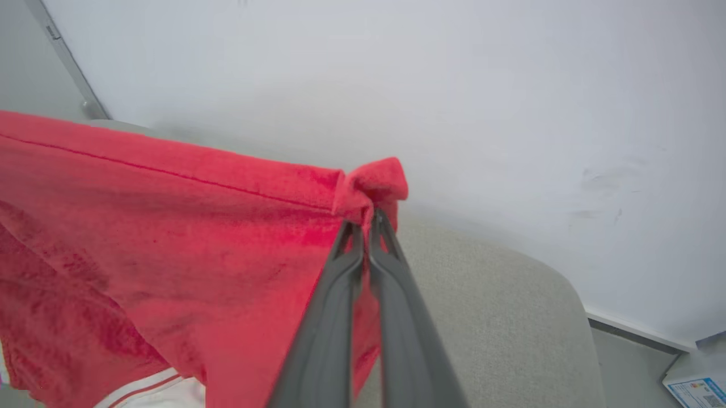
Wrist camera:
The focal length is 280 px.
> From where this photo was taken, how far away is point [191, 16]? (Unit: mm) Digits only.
541
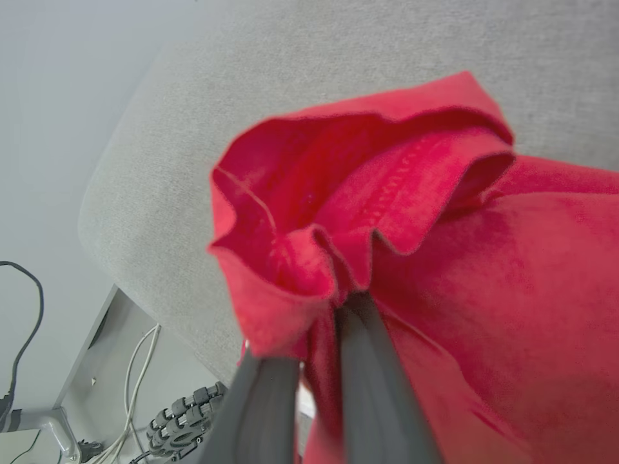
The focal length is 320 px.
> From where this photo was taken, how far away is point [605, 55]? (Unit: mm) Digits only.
149
